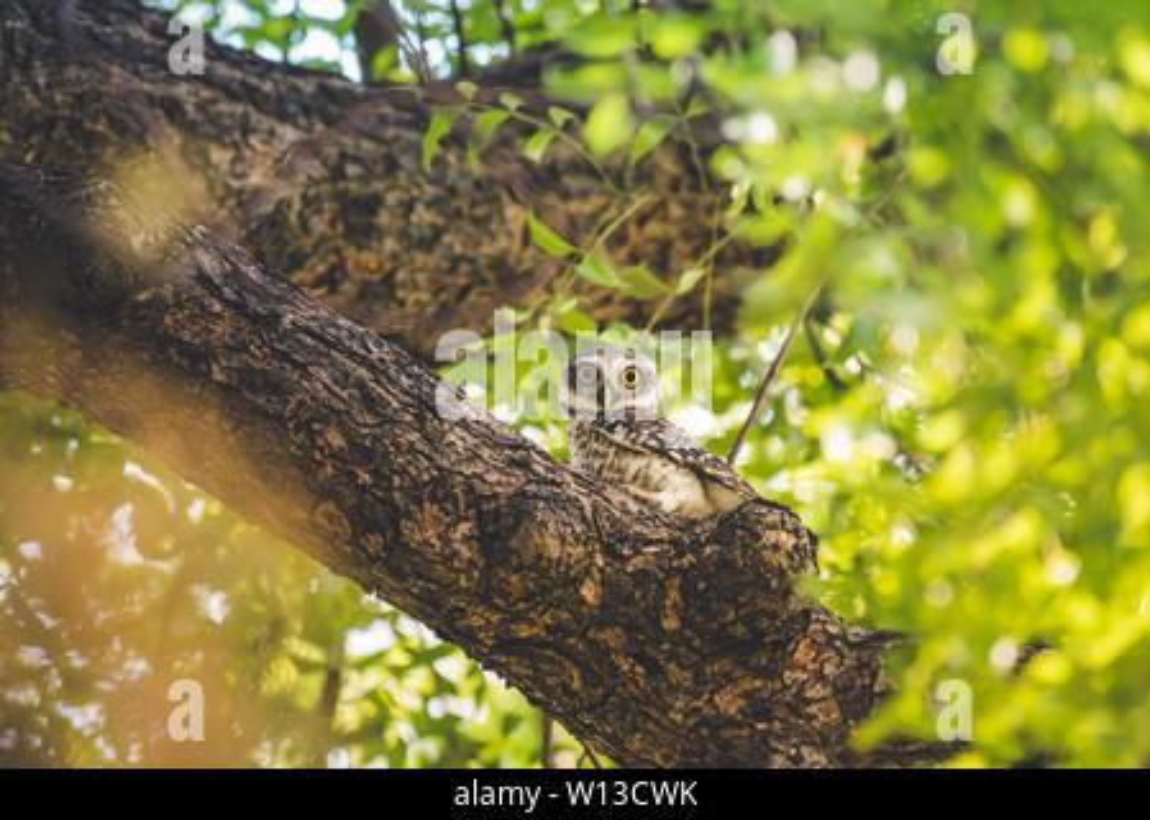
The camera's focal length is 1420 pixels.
How far off is the thin twig seen at <772, 372> from whoever took this picture? [mm] Digits only.
Answer: 796
